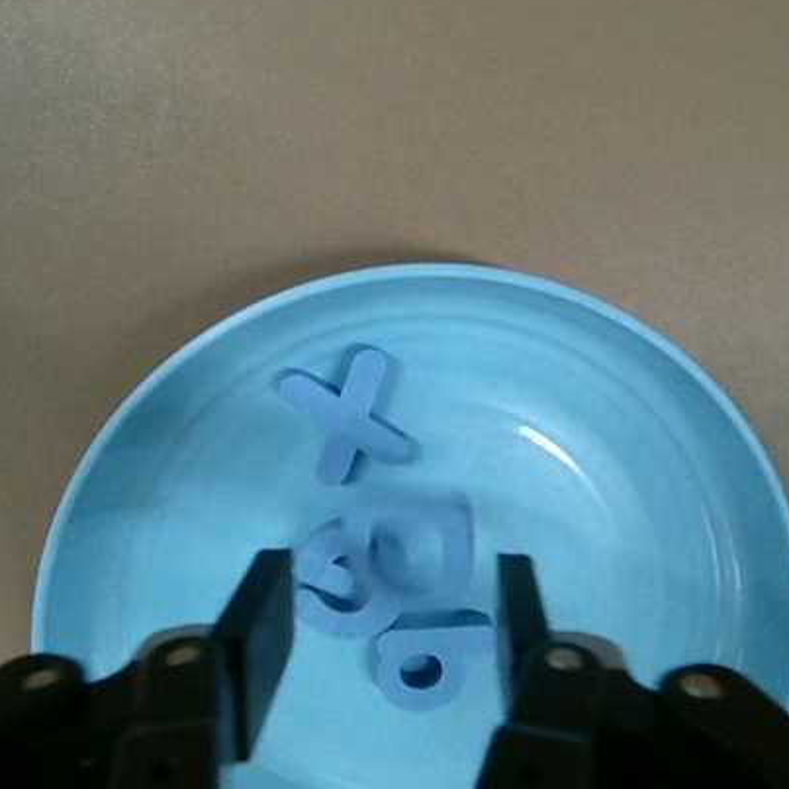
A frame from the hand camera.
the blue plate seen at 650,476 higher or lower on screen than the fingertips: Higher
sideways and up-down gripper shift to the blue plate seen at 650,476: Right 6.8 centimeters / up 1.7 centimeters
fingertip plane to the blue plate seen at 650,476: 4.5 centimeters
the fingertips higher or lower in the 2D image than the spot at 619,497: Lower
